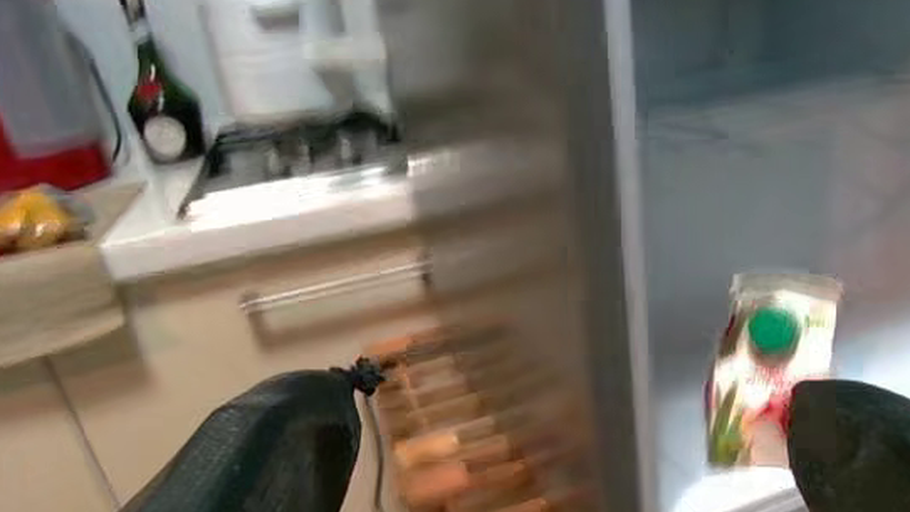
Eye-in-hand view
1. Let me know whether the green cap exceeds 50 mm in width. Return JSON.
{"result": false}
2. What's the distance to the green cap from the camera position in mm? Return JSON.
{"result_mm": 388}
